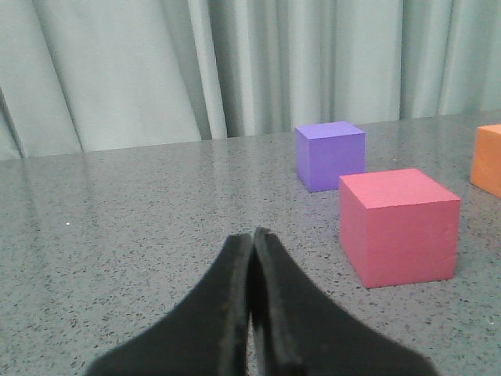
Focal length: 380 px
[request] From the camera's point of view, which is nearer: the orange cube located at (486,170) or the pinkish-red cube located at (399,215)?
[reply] The pinkish-red cube is nearer the lens.
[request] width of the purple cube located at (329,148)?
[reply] roughly 0.077 m
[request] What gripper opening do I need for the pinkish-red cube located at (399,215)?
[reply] It measures about 0.083 m.
